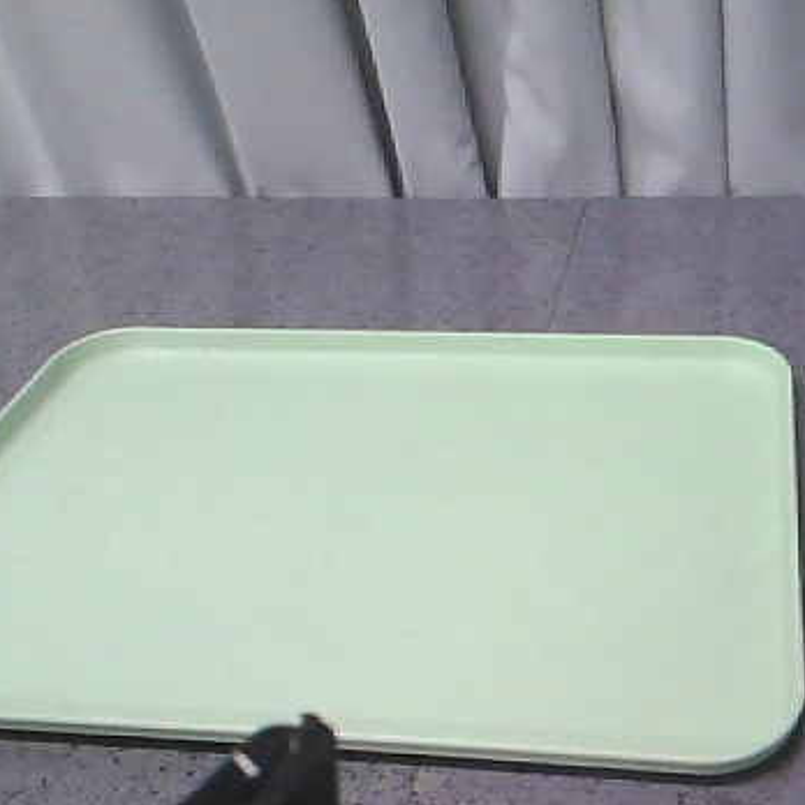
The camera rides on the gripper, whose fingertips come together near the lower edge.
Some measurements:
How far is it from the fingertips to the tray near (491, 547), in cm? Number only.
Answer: 34.1
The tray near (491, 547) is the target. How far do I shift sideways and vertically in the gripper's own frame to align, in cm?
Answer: left: 3.3, then down: 11.2
